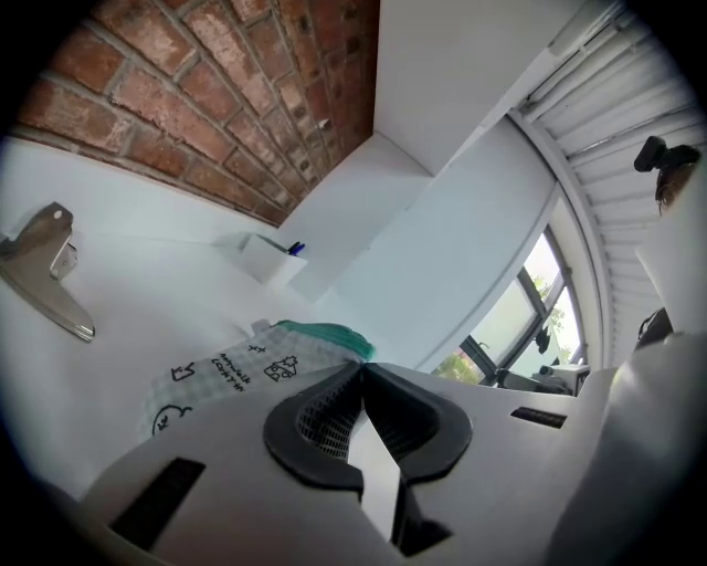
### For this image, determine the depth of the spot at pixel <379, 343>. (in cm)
The camera is separated from the spot at pixel <379, 343> by 66.5 cm.

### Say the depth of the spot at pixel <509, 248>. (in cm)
Relative to the camera, the spot at pixel <509, 248> sits at a depth of 87.8 cm.

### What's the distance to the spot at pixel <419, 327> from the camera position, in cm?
From where the picture was taken, the spot at pixel <419, 327> is about 91.1 cm away.

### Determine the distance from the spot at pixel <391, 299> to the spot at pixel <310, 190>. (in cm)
In the real scene, the spot at pixel <391, 299> and the spot at pixel <310, 190> are separated by 63.0 cm, point to point.

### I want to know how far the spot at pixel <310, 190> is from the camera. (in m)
The depth of the spot at pixel <310, 190> is 0.591 m.

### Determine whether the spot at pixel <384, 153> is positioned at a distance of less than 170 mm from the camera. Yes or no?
No.

